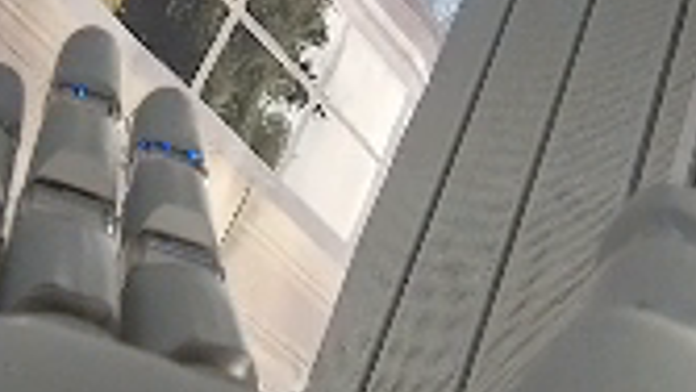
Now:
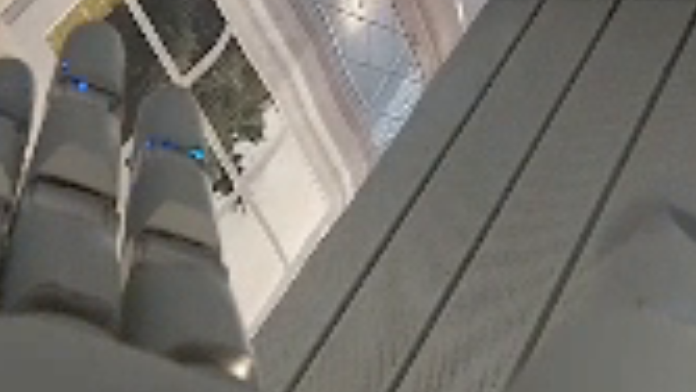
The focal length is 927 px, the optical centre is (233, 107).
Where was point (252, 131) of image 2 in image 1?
[315, 35]
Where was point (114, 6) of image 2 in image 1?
out of view
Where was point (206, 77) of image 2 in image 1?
out of view
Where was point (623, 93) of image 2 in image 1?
out of view
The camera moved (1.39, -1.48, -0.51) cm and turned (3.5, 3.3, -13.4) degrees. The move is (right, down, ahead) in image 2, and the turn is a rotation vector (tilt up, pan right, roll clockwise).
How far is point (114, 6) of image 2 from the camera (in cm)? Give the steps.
Match in image 1: out of view, so can't triangulate
Depth by eye ≈ 77.0 cm
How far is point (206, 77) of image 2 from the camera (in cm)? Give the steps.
Match in image 1: out of view, so can't triangulate
Depth by eye ≈ 83.4 cm
